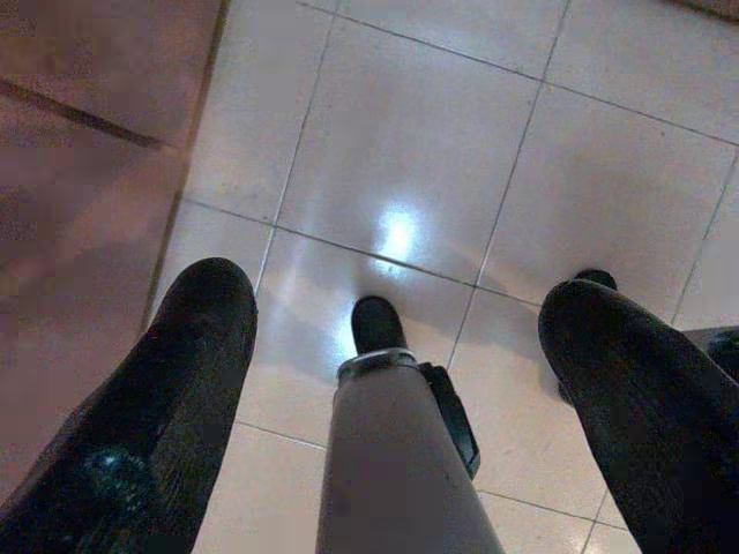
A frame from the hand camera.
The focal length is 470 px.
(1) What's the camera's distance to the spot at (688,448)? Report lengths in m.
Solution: 0.062 m
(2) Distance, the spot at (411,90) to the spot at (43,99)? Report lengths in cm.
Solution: 42.4 cm
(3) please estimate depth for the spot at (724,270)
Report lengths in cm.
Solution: 65.5 cm
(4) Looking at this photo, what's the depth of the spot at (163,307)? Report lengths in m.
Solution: 0.083 m
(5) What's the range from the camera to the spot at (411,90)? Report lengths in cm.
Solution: 62.0 cm
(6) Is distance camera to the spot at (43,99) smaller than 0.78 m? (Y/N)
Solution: Y
